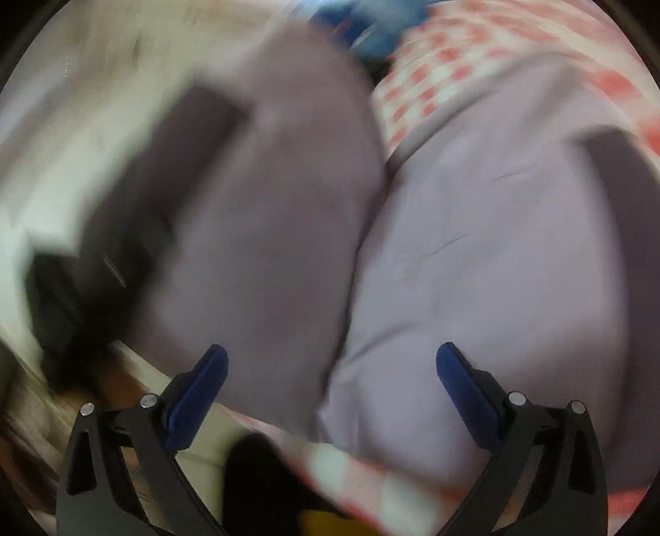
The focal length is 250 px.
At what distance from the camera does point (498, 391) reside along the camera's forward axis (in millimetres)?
68

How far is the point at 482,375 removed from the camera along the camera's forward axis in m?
0.08

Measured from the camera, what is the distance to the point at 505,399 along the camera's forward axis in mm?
62

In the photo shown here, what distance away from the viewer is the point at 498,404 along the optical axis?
0.202 ft

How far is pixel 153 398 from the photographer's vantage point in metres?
0.06

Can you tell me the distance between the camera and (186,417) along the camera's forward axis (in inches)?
2.45

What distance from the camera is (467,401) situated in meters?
0.08

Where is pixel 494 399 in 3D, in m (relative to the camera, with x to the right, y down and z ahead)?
(0.054, 0.041, 0.064)

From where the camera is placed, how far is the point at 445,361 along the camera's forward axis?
103 mm

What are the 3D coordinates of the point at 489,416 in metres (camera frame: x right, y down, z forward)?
(0.050, 0.044, 0.060)

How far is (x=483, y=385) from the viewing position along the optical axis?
73 millimetres
